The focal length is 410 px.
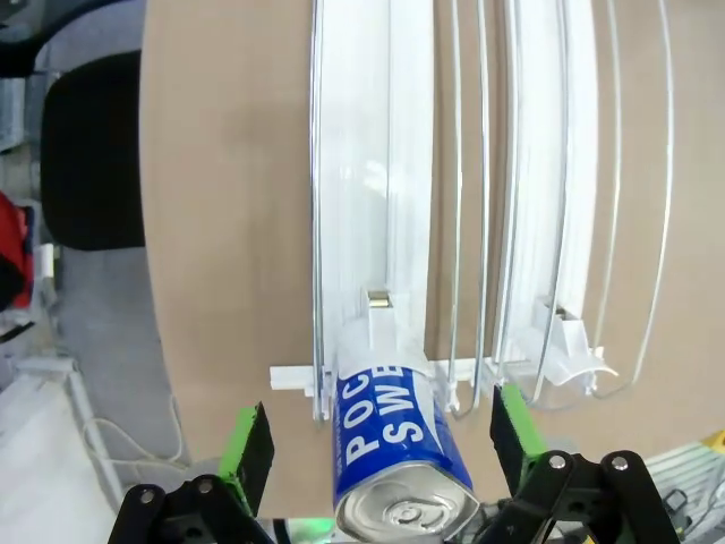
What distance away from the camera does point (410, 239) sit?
240 mm

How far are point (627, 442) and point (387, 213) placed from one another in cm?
32.1

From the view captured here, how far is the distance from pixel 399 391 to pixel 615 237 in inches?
8.15

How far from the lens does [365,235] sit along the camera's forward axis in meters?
0.24

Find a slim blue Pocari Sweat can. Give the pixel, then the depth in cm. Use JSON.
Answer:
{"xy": [391, 448], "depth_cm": 13.5}

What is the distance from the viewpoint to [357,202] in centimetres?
23.2

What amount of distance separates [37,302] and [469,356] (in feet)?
4.47

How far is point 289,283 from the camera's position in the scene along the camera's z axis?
24.8 cm

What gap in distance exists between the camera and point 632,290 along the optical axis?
0.28 m

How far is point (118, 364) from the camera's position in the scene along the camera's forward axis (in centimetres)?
121.5

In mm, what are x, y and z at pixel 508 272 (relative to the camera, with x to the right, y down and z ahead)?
(88, -13, 253)

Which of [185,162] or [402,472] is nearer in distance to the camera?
[402,472]

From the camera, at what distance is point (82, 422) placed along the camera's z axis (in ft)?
4.11

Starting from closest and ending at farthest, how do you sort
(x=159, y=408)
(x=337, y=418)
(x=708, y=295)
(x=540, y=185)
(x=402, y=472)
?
(x=402, y=472) < (x=337, y=418) < (x=540, y=185) < (x=708, y=295) < (x=159, y=408)

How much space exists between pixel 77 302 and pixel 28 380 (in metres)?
0.46

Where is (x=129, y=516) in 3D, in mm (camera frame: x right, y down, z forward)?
(-59, 54, 77)

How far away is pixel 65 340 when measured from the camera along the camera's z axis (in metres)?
1.17

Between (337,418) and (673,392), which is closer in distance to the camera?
(337,418)
